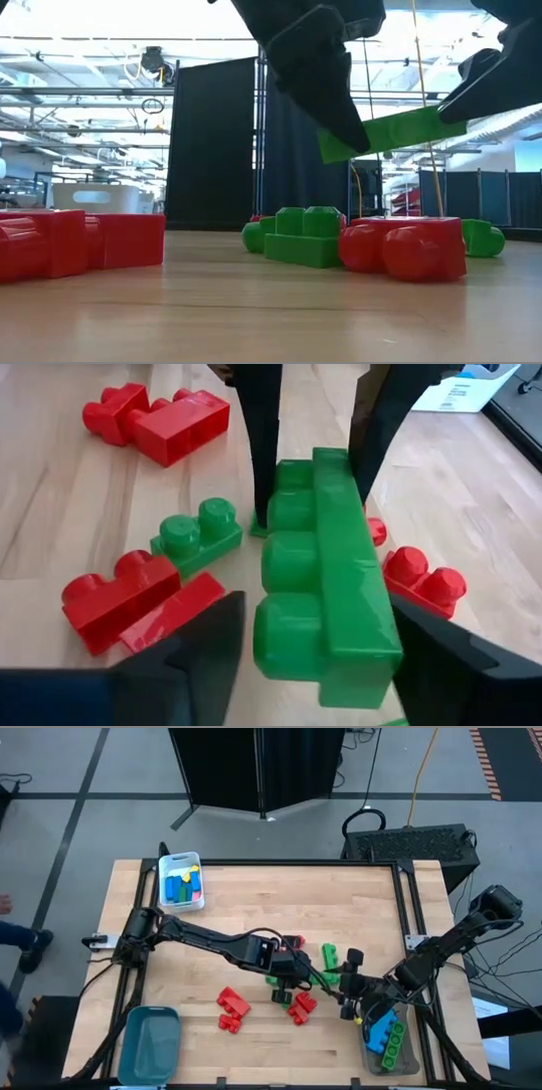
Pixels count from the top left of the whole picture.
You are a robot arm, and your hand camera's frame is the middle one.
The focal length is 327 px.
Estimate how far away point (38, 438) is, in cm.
29.3
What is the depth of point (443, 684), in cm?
6.9
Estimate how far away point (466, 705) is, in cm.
6.2
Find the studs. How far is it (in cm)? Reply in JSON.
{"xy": [278, 636], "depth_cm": 8.4}
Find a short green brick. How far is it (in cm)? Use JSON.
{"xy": [196, 538], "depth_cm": 22.3}
